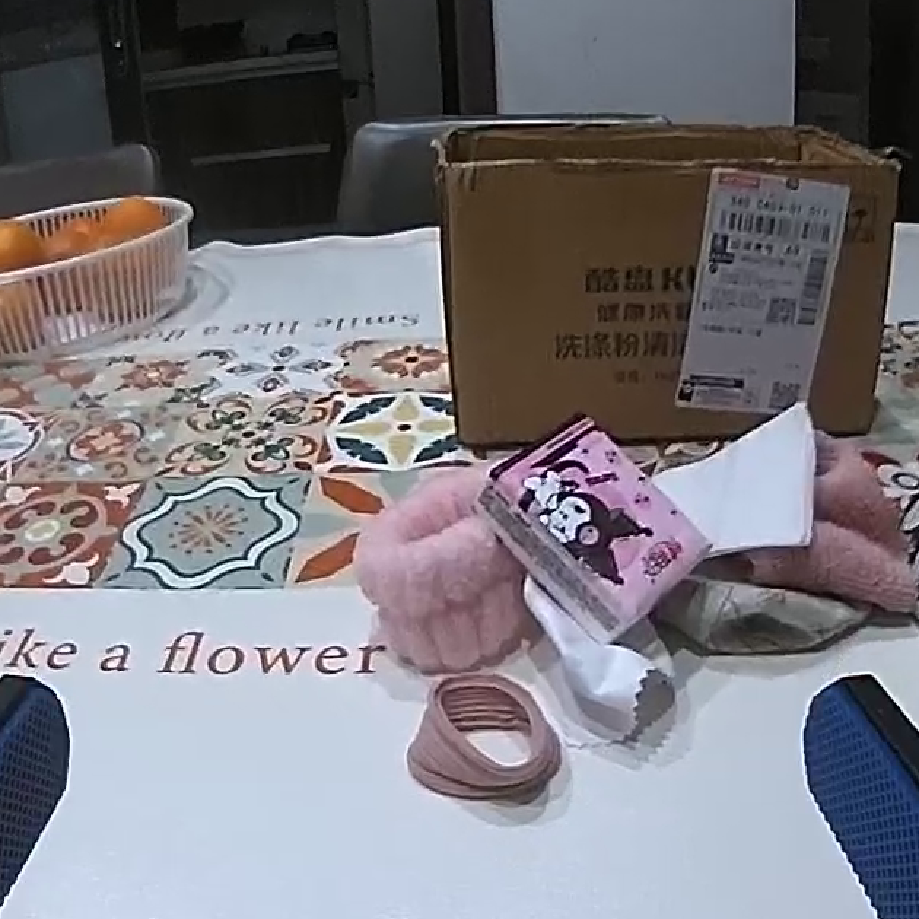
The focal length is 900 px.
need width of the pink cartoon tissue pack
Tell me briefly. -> Maybe 2.7 inches.
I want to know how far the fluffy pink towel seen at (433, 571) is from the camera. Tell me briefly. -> Around 11.8 inches.
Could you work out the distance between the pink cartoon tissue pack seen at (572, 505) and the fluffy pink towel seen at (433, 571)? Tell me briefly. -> Best guess: 2.0 inches.
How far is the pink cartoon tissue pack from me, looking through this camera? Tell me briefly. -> 11.7 inches.
